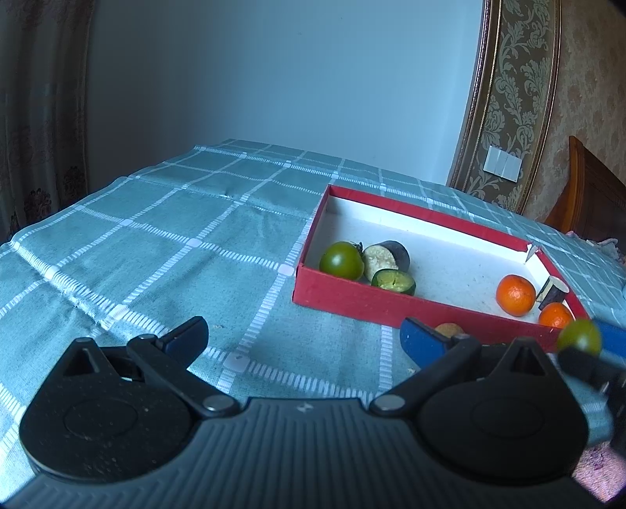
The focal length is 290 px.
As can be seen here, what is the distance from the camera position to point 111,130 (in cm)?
73.7

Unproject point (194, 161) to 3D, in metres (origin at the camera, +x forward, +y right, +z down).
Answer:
(0.469, -0.192, -0.152)

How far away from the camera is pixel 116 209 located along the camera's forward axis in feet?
0.937

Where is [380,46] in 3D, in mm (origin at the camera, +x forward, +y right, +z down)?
(674, 221, -584)

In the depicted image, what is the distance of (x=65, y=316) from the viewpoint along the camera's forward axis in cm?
14.6

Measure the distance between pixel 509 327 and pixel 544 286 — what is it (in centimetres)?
14.1

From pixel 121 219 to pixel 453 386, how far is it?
1.046 ft

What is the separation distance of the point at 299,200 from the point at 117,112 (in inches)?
30.08

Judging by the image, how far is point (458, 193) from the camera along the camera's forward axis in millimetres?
605

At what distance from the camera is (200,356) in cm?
15.4

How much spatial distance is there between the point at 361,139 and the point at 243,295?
29.17 inches

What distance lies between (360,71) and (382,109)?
130mm

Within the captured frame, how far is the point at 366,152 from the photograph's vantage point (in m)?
0.839

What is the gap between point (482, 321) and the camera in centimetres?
17.7

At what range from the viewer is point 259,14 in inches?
24.41

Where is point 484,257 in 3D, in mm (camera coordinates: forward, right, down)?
(324, 232, 12)

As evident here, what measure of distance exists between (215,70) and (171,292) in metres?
0.754

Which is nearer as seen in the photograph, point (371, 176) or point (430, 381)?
point (430, 381)

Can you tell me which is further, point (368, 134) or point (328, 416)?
point (368, 134)

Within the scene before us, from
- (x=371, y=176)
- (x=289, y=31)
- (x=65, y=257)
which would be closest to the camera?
(x=65, y=257)

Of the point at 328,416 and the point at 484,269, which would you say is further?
the point at 484,269

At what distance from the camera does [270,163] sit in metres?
0.521

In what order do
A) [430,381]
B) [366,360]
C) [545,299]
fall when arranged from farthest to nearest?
[545,299], [366,360], [430,381]
